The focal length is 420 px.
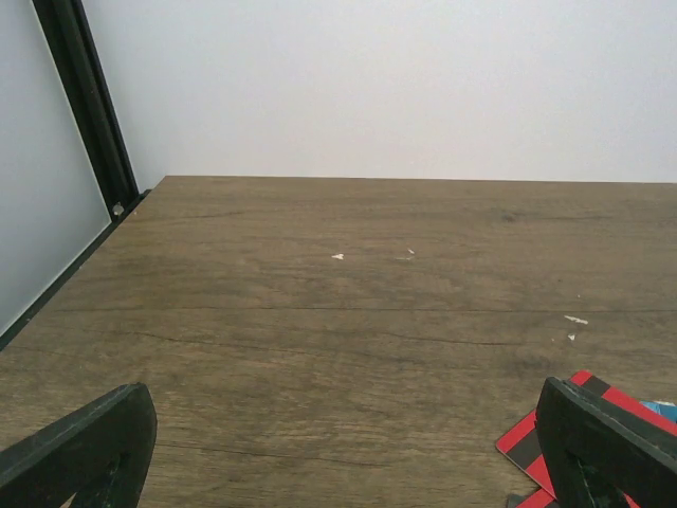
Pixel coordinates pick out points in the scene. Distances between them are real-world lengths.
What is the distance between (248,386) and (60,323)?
0.496 ft

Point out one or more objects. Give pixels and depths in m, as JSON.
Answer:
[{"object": "black frame post", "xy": [90, 107], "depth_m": 0.424}]

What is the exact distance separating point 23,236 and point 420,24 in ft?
1.351

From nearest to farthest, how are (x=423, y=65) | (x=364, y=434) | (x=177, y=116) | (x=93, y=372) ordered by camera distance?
(x=364, y=434)
(x=93, y=372)
(x=423, y=65)
(x=177, y=116)

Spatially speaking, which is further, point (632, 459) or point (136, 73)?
point (136, 73)

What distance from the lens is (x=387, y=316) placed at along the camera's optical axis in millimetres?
293

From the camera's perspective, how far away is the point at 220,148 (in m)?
0.474

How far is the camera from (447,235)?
0.382 meters

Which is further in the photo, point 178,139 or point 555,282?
point 178,139

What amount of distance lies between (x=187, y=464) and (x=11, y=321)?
253 mm

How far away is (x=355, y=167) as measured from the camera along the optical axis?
0.481 meters

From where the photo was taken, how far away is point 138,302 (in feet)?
1.002

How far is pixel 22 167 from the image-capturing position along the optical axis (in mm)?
358

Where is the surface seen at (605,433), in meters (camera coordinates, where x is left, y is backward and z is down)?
(-0.046, -0.072, 0.031)

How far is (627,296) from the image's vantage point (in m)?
0.309

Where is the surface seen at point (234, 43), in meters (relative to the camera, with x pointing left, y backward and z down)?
(0.109, -0.411, -0.214)

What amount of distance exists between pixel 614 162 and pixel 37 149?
59.6 cm

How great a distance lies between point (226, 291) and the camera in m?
0.316
